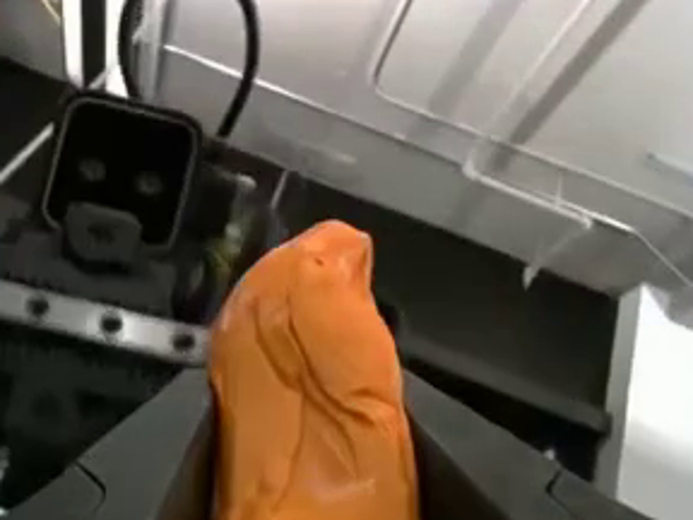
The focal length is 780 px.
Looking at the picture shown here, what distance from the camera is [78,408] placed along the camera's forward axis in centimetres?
20.3

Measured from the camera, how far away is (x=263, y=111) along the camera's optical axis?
275.0 centimetres

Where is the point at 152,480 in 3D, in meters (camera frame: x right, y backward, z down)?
(-0.017, -0.068, 0.020)

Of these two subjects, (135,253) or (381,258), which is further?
(381,258)

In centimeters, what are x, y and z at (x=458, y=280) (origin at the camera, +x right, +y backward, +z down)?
(41.5, -309.6, 7.9)

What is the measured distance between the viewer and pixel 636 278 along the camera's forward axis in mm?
3104

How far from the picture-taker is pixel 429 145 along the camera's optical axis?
2.705 meters

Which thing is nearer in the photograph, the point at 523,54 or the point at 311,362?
the point at 311,362

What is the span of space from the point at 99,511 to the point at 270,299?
0.138 ft

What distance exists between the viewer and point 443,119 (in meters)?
2.563

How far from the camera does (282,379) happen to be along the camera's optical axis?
92mm

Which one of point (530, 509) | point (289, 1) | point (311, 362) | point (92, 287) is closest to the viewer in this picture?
point (530, 509)

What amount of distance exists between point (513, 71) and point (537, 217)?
0.745m

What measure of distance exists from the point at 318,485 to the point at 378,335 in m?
0.021

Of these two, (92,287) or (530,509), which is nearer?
(530,509)

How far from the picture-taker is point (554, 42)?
2.194 meters

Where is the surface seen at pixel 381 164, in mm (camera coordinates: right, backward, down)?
(114, -2863, -342)

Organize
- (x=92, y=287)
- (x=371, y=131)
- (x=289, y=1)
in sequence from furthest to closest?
1. (x=371, y=131)
2. (x=289, y=1)
3. (x=92, y=287)

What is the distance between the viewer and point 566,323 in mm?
3177

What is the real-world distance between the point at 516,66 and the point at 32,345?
2241mm

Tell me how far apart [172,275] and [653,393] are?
3.090 m

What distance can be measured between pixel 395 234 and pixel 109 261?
2.867 metres

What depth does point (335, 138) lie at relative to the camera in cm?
278.0
